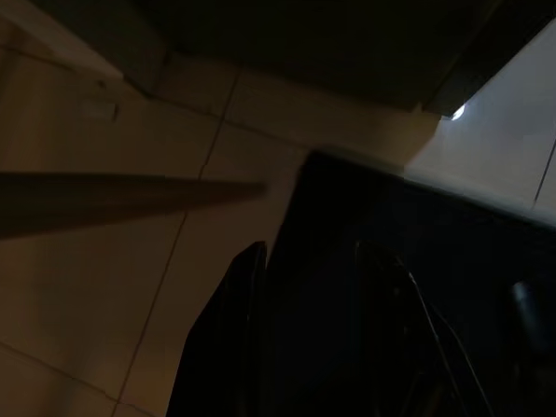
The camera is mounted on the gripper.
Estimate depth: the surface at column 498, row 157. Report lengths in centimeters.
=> 65.7 centimeters.
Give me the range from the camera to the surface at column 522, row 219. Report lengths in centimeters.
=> 64.3 centimeters.
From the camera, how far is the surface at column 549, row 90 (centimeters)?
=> 65.2 centimeters.
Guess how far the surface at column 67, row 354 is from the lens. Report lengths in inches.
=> 31.6 inches.
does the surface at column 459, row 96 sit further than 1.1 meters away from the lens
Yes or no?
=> No.
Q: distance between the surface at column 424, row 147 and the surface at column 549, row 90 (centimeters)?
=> 23.9 centimeters.
